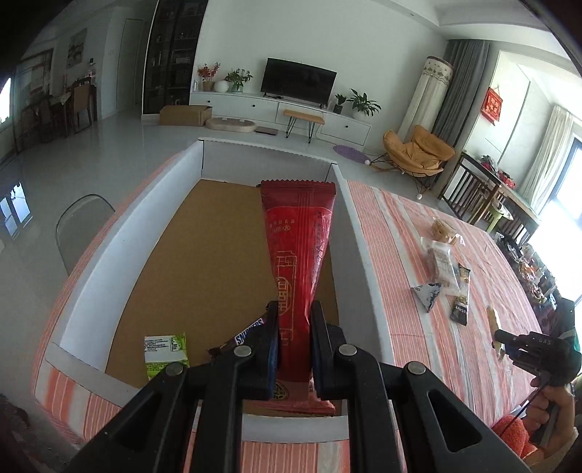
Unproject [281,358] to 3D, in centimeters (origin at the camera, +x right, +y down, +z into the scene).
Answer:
(-0.5, 4.8, 9.1)

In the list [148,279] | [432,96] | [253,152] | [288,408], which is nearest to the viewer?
[288,408]

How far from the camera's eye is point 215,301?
0.913 feet

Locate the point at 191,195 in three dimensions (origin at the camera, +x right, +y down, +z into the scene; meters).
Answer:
(-0.214, -0.113, 0.422)

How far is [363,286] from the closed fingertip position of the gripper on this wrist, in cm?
13.8

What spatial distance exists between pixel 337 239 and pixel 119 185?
5.732 feet

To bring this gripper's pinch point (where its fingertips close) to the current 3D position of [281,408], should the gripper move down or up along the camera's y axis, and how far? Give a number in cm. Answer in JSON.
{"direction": "down", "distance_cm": 4.1}

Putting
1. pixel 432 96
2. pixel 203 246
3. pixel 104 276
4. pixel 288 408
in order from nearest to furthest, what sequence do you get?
pixel 288 408
pixel 104 276
pixel 203 246
pixel 432 96

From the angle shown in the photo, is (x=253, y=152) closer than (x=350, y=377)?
No

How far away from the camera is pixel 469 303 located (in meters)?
0.395

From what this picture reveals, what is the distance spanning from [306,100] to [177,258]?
285.3cm

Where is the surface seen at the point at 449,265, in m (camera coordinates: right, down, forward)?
(0.351, 0.034, 0.419)

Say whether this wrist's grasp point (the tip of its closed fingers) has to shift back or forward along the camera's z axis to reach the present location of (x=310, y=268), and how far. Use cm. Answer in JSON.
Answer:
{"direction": "back", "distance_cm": 3.1}

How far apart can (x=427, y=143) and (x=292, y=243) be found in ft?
9.201

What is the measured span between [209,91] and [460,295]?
3.207 meters

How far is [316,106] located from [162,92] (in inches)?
84.12

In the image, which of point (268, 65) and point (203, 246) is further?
point (268, 65)

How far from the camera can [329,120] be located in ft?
7.964

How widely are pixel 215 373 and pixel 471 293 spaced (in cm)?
59.5

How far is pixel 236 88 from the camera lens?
225.7 cm

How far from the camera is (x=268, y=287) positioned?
0.315m

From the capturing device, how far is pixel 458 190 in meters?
1.989

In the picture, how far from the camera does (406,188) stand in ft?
7.056

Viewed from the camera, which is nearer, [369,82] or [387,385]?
[387,385]

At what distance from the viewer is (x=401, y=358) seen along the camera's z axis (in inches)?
10.85

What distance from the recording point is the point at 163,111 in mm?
2034

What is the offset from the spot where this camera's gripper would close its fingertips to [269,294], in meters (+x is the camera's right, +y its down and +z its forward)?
(-0.034, 0.028, 0.177)
